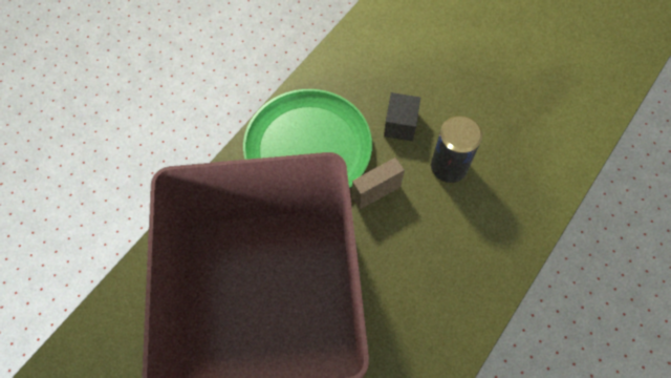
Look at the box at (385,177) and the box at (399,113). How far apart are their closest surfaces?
7 cm

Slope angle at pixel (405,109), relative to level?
0°

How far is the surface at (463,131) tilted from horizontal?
0°

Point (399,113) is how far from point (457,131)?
13 cm

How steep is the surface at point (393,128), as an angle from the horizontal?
89°

